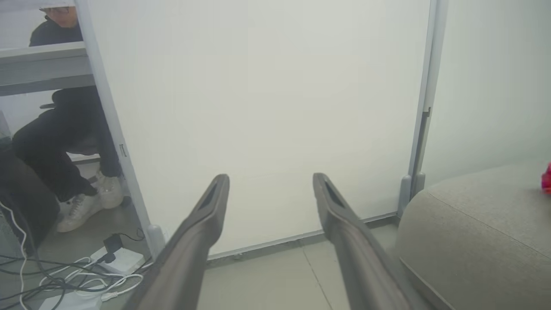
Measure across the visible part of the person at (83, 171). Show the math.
Actual size ≈ 59.7 cm
Opposite edges: (49, 109), (103, 208)
Size in the image = sqrt((103 - 49)^2 + (208 - 109)^2) = 113 px
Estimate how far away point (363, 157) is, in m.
0.766
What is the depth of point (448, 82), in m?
0.751
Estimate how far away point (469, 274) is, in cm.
41.3
